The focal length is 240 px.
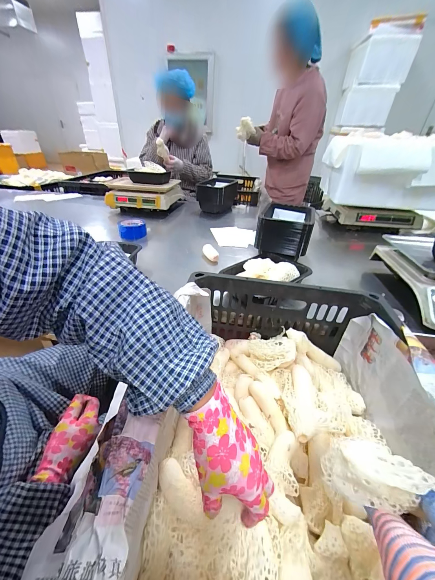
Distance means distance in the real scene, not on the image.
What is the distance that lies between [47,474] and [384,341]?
22.32 inches

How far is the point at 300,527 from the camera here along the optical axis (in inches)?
12.39

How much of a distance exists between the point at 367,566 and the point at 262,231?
676 mm

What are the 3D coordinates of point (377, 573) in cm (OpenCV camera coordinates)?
(18.5, 33.1, 27.4)

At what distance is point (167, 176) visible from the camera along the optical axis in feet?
3.859

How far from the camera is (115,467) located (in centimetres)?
19.9

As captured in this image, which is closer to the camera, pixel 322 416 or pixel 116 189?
pixel 322 416

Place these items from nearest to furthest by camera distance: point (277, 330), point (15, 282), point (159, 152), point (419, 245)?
1. point (15, 282)
2. point (277, 330)
3. point (419, 245)
4. point (159, 152)

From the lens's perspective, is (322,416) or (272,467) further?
(322,416)

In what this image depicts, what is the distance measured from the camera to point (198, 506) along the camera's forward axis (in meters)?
0.293

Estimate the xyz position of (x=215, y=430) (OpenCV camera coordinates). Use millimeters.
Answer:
(-3, 142, 234)

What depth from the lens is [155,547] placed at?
27.4 centimetres

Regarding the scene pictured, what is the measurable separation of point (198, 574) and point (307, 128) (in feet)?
5.473

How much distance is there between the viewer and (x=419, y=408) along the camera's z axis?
33.7 centimetres

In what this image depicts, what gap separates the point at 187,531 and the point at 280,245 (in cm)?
65.8

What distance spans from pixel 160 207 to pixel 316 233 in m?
0.838

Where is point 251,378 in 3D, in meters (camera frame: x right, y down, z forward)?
(0.065, 0.178, 0.470)

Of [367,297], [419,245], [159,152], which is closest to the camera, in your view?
[367,297]

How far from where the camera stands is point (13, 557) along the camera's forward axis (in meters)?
0.235

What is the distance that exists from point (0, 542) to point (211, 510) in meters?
0.233

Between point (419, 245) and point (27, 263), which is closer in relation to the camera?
point (27, 263)

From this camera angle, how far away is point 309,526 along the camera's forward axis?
329 mm

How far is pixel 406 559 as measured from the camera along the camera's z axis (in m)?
0.165
